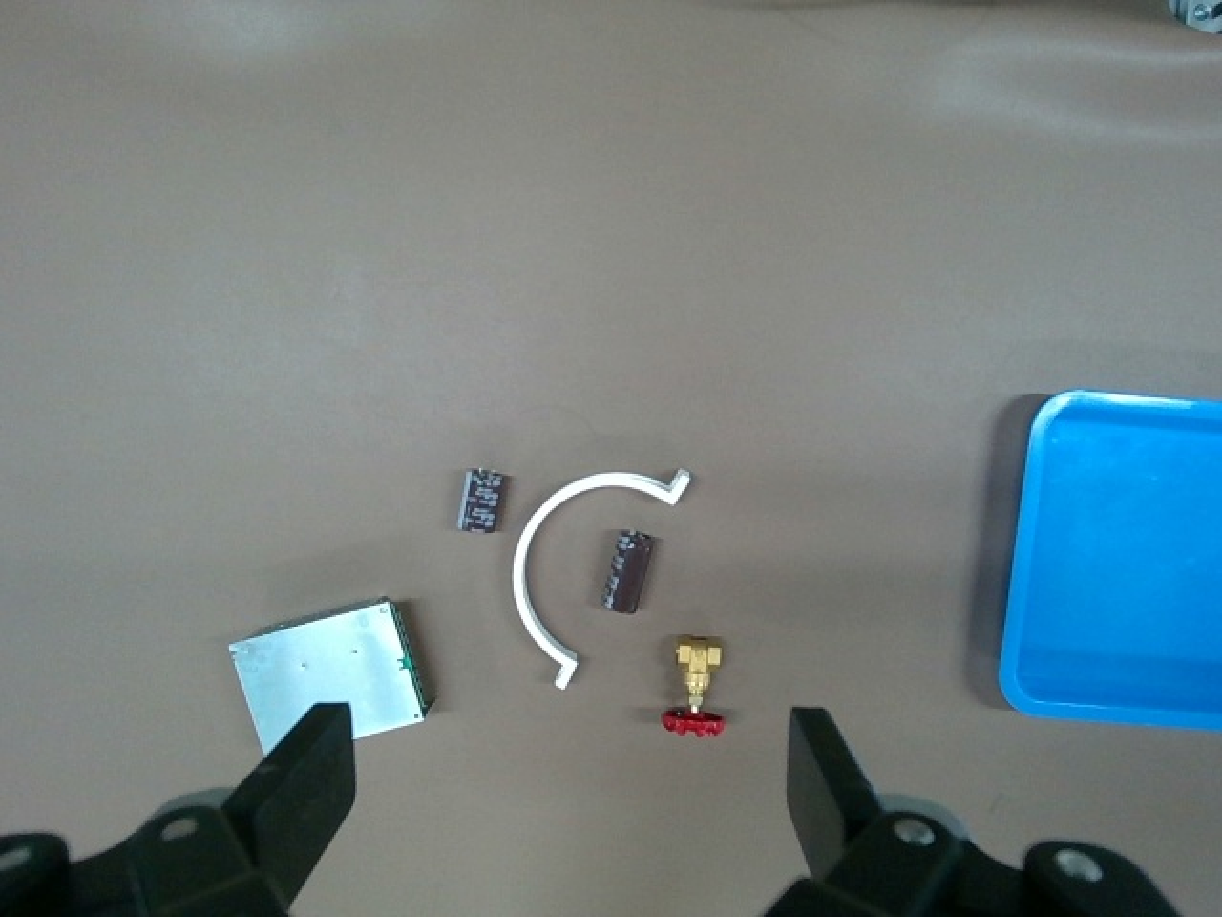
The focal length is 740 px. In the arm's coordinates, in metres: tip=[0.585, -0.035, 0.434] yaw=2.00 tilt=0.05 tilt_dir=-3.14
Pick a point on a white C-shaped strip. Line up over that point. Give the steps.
White C-shaped strip: pixel (613, 478)
Going straight down, the gripper lands at: (594, 521)
Error right in the image ~ 0.016 m
Error up in the image ~ 0.037 m
Image right, in the arm's axes = (cos(yaw), sin(yaw)) = (cos(2.00), sin(2.00)) = (-0.416, 0.909)
Image up, in the arm's axes = (-sin(yaw), cos(yaw)) = (-0.909, -0.416)
Move = error right * image right + error up * image up = 0.016 * (-0.416, 0.909) + 0.037 * (-0.909, -0.416) = (-0.040, -0.001) m
Goal = tip + move = (0.585, -0.035) + (-0.040, -0.001) = (0.545, -0.036) m
Length of the move = sqrt((-0.040)**2 + (-0.001)**2) = 0.040 m
Already lined up (within 0.02 m)? 0.040 >= 0.02, so no
